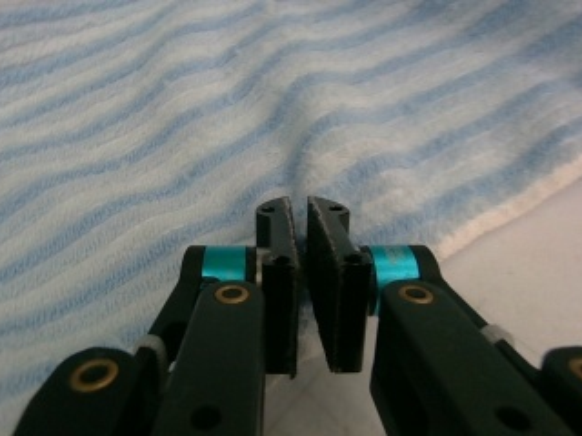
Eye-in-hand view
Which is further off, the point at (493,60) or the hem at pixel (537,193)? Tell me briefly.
Looks like the point at (493,60).

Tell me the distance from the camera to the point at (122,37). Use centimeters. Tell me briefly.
Looks like 15.3 cm.

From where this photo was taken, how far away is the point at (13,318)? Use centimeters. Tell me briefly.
It's roughly 8.5 cm from the lens.

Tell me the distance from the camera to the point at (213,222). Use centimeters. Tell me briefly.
It's about 10.0 cm away.

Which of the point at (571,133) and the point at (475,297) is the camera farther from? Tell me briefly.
My answer is the point at (571,133).

